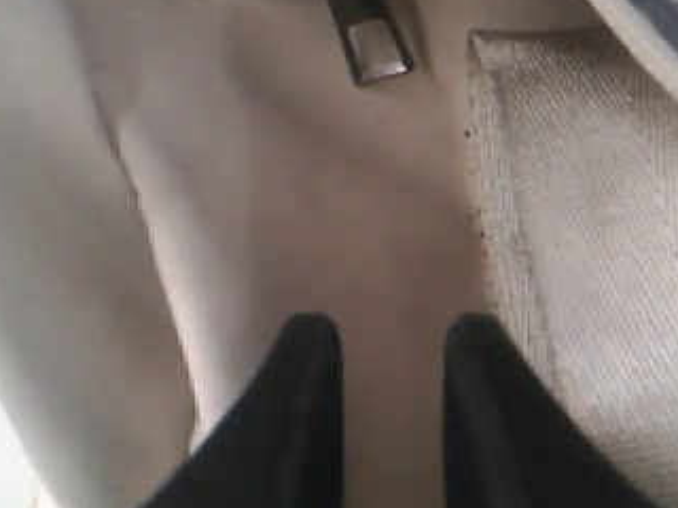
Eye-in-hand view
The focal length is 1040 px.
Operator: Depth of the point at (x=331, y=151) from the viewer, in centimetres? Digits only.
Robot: 14.8
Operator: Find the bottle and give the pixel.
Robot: No bottle visible.
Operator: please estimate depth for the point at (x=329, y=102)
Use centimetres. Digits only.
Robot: 15.0
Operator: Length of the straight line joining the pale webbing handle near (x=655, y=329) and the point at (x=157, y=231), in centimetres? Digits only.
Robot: 6.3
